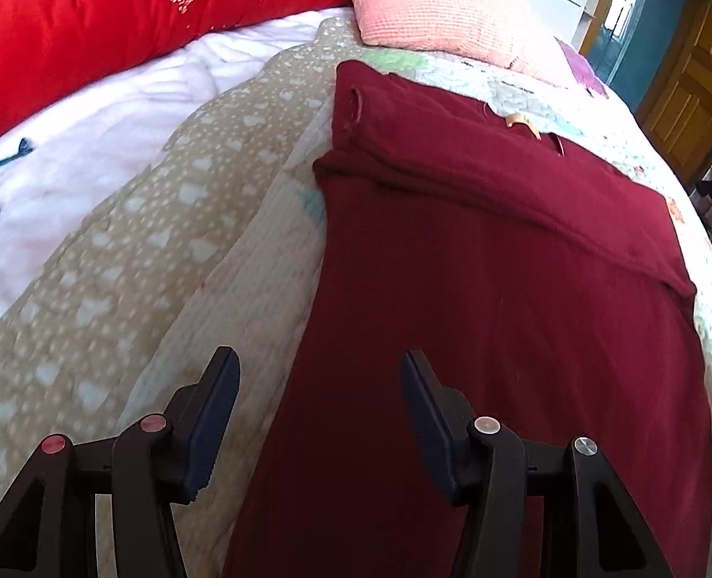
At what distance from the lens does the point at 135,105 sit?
0.244 metres

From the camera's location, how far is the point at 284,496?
0.110 m

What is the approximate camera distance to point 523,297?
182mm

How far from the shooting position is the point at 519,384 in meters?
0.151

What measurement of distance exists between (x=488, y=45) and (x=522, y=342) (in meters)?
0.459

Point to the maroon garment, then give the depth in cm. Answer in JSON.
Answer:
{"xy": [496, 312], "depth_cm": 17.3}

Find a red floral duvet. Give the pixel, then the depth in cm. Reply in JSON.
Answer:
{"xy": [63, 28], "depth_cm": 16.0}

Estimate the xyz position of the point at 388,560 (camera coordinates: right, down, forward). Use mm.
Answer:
(15, 98, 101)

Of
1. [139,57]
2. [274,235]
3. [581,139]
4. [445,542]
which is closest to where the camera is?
[445,542]

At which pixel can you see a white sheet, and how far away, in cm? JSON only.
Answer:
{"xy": [104, 127], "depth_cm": 22.2}

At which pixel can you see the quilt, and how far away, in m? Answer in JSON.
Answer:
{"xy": [231, 300], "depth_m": 0.155}

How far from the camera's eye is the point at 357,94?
0.224m

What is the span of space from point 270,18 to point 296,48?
0.490 ft

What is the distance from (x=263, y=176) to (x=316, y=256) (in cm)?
7.0

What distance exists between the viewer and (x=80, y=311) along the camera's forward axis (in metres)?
0.128

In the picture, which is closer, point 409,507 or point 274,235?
point 409,507

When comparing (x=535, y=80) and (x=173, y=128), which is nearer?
(x=173, y=128)

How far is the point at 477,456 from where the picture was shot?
72mm

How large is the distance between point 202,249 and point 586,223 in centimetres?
26.2

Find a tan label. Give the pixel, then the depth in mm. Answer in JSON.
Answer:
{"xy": [519, 122], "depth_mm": 315}

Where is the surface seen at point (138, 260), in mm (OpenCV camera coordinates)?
(-108, -14, 153)

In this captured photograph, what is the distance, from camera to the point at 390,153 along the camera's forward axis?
206 mm
